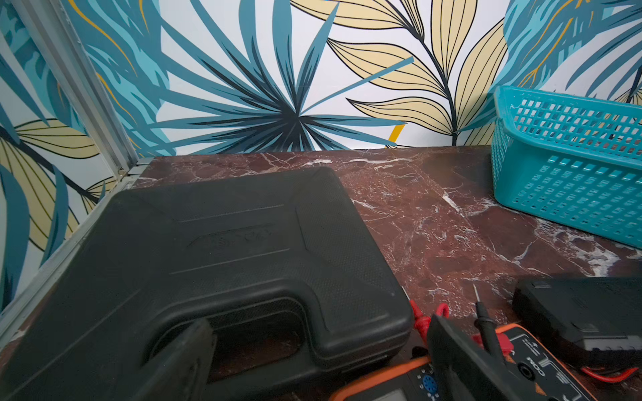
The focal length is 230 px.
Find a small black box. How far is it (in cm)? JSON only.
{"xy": [582, 315], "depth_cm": 17.7}
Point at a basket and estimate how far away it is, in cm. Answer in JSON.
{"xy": [538, 185], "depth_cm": 28.2}
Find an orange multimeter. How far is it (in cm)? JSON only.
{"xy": [406, 382], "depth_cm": 13.6}
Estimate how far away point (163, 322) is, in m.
0.14
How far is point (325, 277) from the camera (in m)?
0.16
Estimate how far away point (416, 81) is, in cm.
41.8
